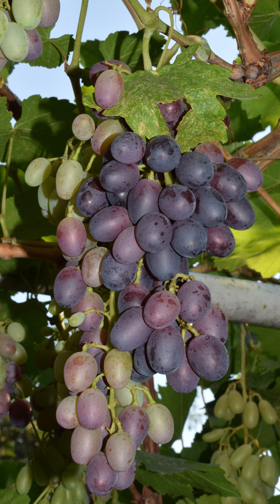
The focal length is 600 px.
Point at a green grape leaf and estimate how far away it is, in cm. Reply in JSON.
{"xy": [174, 90], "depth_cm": 34.0}
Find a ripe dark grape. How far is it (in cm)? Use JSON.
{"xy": [208, 357], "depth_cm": 31.8}
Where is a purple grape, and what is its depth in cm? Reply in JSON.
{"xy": [130, 330], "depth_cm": 31.7}
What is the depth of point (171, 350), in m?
0.310
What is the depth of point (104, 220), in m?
0.329
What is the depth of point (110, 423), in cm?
34.6
